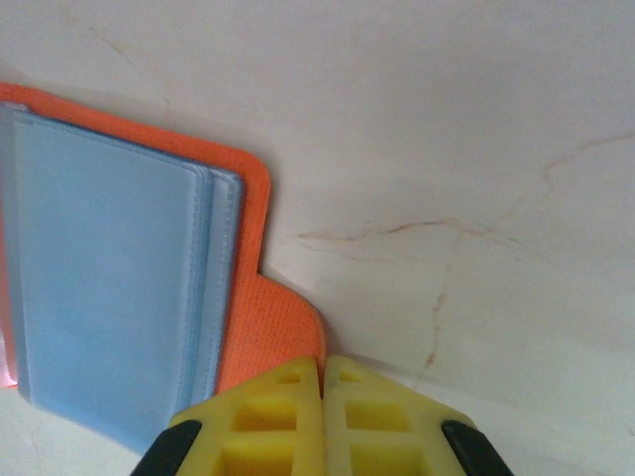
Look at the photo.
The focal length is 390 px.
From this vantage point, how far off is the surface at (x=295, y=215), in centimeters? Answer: 9.3 centimeters
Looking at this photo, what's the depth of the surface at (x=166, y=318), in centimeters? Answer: 10.3 centimeters
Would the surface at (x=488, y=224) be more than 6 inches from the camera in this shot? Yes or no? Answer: no
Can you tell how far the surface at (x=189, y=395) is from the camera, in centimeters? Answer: 11.1 centimeters
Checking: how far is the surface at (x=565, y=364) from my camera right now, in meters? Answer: 0.086 meters
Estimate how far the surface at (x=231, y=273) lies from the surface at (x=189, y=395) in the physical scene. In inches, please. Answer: 1.6 inches
